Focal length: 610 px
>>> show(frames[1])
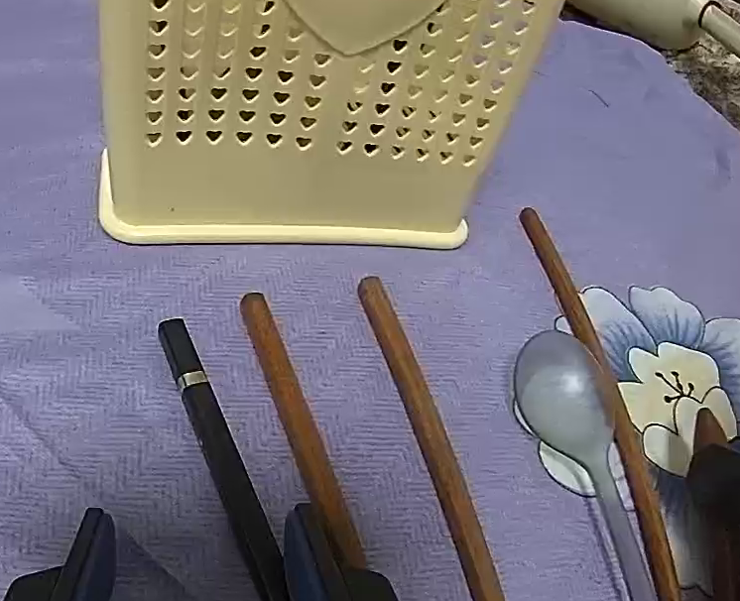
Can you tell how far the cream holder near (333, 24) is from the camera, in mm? The cream holder near (333, 24) sits about 148 millimetres away.
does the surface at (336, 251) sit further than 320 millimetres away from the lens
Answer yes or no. no
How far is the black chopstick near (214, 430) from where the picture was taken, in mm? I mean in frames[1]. Close to 140 millimetres.
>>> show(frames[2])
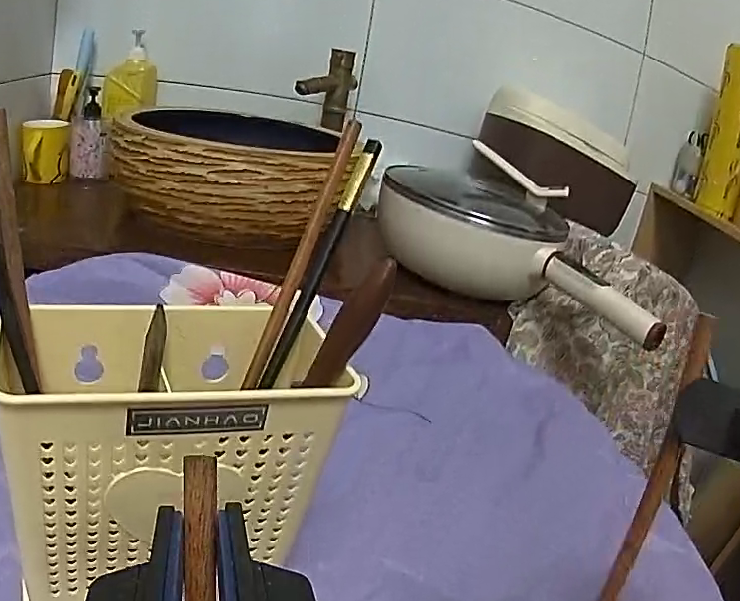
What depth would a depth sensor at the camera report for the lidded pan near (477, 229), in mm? I'd estimate 756 millimetres.
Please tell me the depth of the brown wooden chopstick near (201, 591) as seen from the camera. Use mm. It's about 105 millimetres away.
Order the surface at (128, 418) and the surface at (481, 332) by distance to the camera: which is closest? The surface at (128, 418), I think.
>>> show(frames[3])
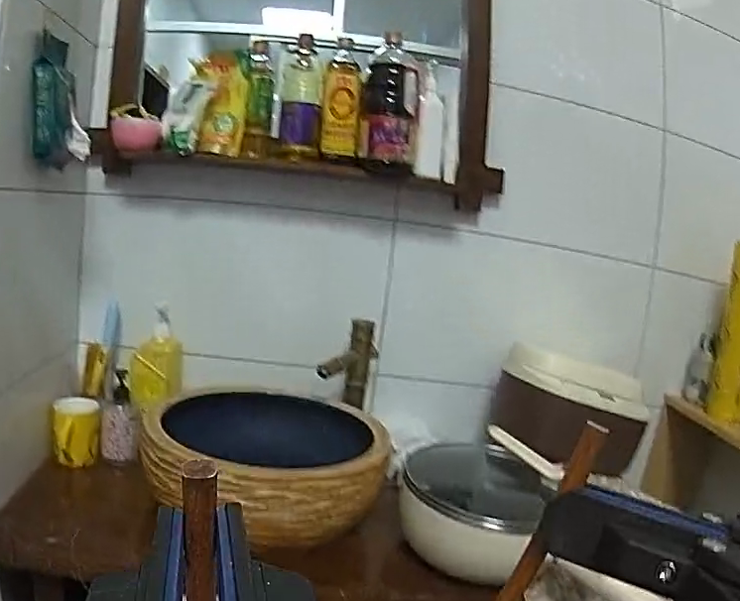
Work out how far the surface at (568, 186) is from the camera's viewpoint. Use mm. Close to 1189 millimetres.
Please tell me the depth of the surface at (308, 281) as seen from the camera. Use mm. It's about 1140 millimetres away.
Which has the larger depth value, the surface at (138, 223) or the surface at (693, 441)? The surface at (693, 441) is further away.
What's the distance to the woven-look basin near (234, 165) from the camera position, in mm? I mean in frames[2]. The depth is 712 millimetres.
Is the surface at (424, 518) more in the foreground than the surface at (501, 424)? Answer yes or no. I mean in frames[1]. yes
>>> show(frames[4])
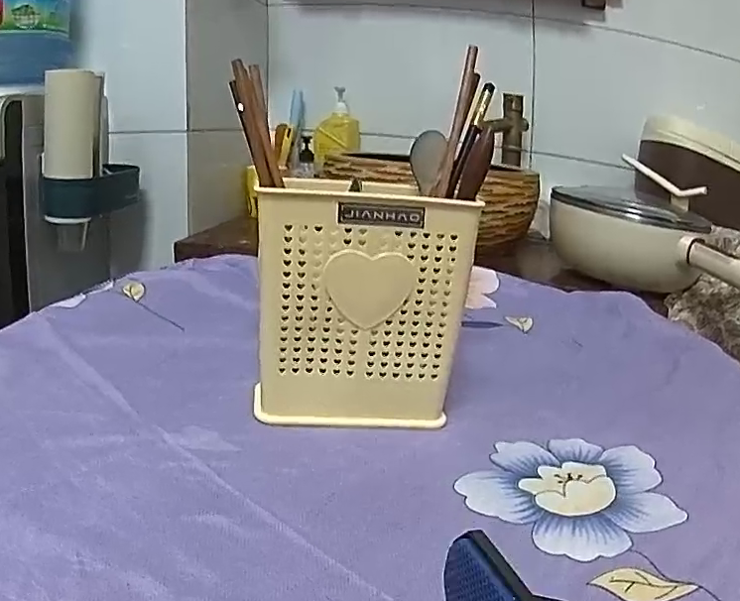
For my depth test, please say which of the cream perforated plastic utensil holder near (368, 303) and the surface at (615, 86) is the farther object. I'd go with the surface at (615, 86).
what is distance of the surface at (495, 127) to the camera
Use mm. Maybe 1153 millimetres.
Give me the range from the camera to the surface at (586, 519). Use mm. Roughly 321 millimetres from the viewpoint.
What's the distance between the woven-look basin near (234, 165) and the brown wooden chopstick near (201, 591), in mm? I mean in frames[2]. Approximately 658 millimetres.
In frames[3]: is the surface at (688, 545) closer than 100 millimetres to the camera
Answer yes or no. no
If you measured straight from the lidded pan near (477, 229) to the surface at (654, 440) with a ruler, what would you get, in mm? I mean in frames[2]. They're about 465 millimetres apart.
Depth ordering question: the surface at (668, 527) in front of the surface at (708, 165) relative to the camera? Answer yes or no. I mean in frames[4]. yes
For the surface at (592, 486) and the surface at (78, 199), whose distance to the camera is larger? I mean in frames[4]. The surface at (78, 199) is farther.
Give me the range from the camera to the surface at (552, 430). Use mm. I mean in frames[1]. 174 millimetres from the camera.
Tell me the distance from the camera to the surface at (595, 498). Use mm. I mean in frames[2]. About 460 millimetres from the camera.
